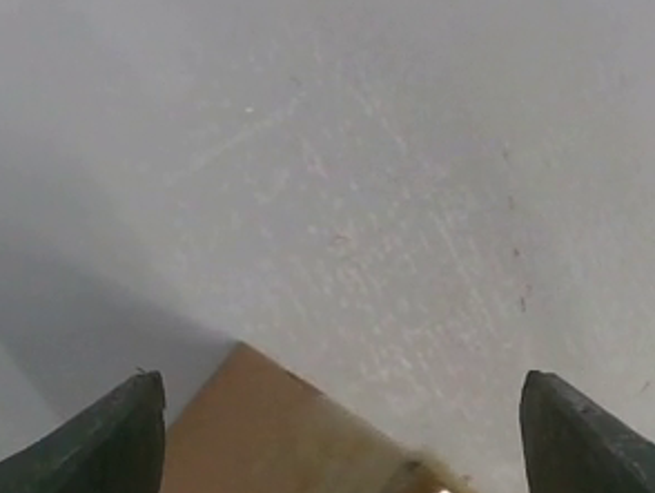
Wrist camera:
Give me the depth of the surface at 435,346.
A. 247 mm B. 113 mm
Answer: A.
Need the farther of the surface at 23,389 and the surface at 413,132 from the camera.
A. the surface at 413,132 B. the surface at 23,389
Answer: A.
How far is the surface at 495,342 from where the picture was taken?
A. 544 mm B. 1159 mm C. 256 mm D. 2468 mm
Answer: C.
